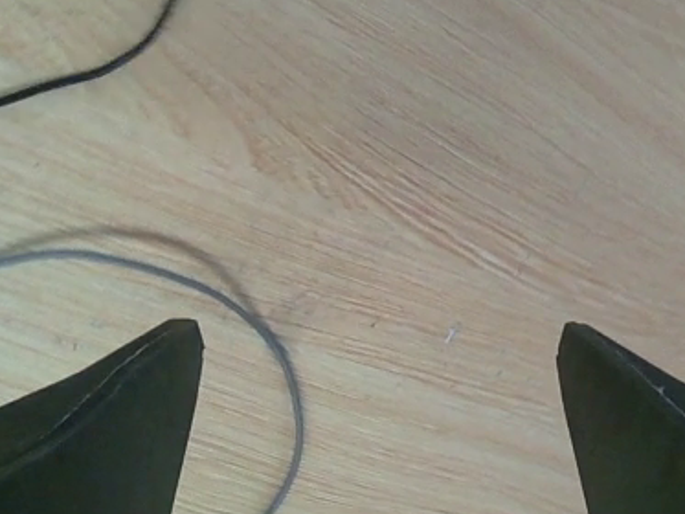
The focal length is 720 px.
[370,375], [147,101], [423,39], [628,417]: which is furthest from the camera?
[370,375]

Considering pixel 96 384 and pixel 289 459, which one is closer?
pixel 96 384

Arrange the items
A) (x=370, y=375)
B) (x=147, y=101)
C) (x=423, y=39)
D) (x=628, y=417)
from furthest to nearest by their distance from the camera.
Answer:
(x=370, y=375) → (x=423, y=39) → (x=147, y=101) → (x=628, y=417)

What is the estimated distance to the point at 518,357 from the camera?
314mm

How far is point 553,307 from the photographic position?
0.315m

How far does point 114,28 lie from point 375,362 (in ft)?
0.503

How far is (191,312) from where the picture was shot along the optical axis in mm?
260

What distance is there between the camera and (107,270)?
0.247m

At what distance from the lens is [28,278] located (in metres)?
0.239

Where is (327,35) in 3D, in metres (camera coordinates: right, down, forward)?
(-0.005, -0.079, 0.257)

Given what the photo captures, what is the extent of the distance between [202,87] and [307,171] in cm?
4.7

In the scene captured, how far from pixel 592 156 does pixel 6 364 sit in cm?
24.0

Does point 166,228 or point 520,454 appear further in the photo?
point 520,454

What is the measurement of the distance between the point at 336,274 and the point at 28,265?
105mm

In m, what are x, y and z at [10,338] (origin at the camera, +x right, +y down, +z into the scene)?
(-0.107, 0.026, 0.241)

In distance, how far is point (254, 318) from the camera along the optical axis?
0.267 metres

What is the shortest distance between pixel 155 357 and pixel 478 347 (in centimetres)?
20.2

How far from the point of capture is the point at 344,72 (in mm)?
261

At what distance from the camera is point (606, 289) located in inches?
12.74

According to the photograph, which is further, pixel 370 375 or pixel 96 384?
pixel 370 375

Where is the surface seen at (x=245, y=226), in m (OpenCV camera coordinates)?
(-0.034, -0.011, 0.260)

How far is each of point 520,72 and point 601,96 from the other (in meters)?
0.043

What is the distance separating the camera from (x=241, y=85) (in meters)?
0.250
